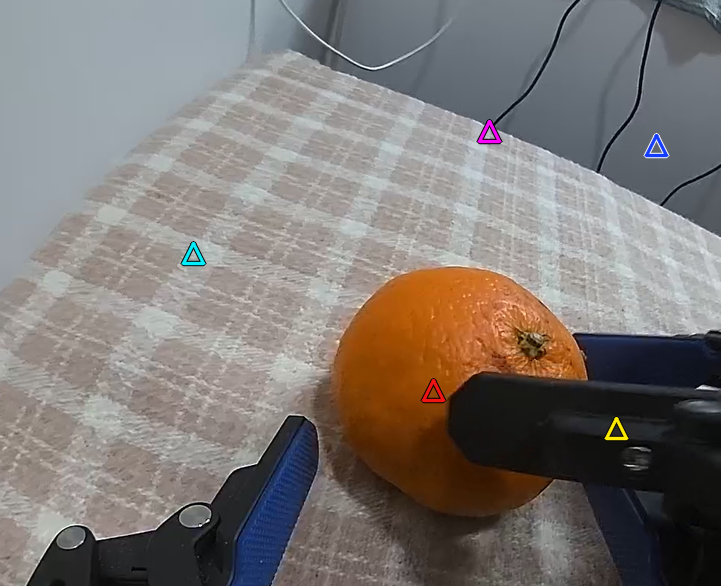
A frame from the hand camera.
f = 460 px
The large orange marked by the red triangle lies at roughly 100 mm from the camera.
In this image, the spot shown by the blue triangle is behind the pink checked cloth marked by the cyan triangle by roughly 260 mm.
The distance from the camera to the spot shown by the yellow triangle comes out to 60 mm.
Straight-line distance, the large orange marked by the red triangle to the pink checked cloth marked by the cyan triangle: 117 mm.
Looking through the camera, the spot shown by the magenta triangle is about 301 mm away.
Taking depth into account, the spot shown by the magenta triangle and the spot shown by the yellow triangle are 280 mm apart.
